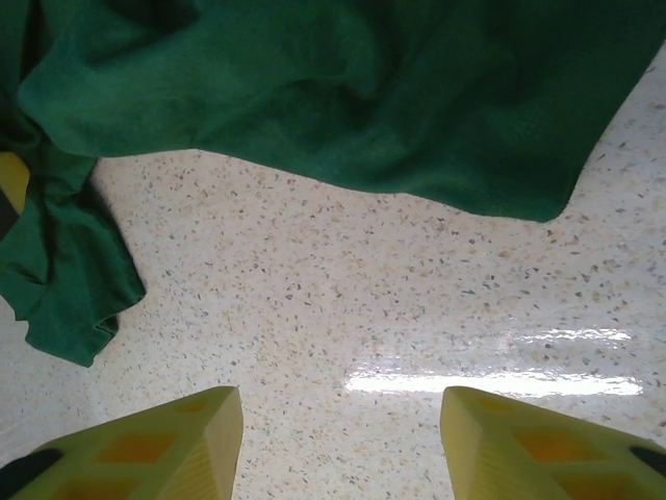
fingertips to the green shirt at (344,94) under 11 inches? yes
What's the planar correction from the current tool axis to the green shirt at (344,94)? 0.1 inches right / 2.2 inches up
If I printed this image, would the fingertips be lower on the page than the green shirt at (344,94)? yes
